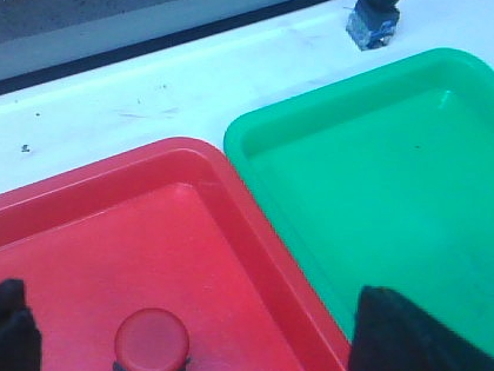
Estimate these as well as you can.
Input: The red tray @ [157, 224] — depth? Roughly is fine.
Output: 419 mm
Input: When you look at this photo, can you tell me which of the two, the red button or the green tray @ [409, 177], is positioned farther away from the camera that took it?
Output: The green tray
Input: will need to grip the red button, how wide is it
Roughly is fine.
Output: 36 mm
